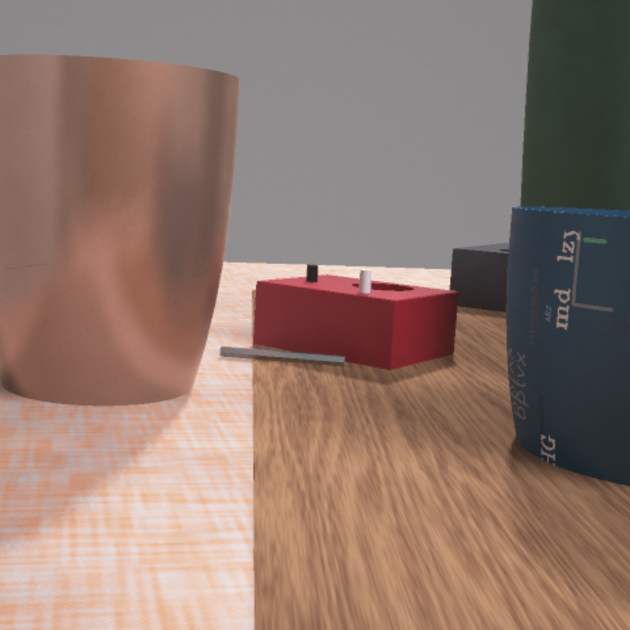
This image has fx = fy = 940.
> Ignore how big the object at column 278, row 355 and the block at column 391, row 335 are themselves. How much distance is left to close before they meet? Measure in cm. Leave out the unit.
0.7
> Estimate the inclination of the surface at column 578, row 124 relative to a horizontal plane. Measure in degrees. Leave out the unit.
88
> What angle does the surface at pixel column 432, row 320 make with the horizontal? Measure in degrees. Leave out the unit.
90
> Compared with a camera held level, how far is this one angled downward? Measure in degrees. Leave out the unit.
8
